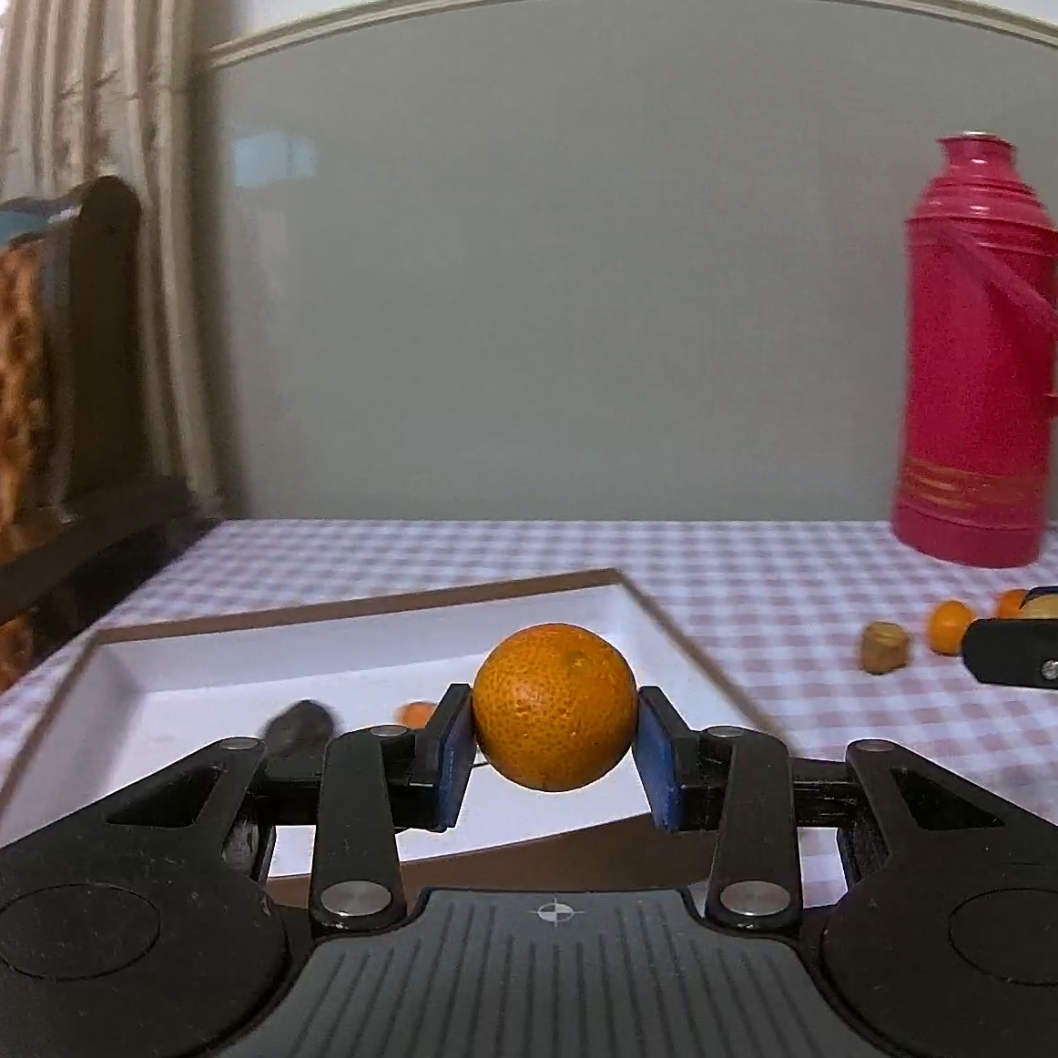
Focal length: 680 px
- How about the large orange at x=554, y=707, does it exceed 8cm across? Write 1 for yes and 0 for no.
= 0
- What's the distance from my viewpoint to the large orange at x=554, y=707? [cm] No need to be exact. Just the number.
= 13
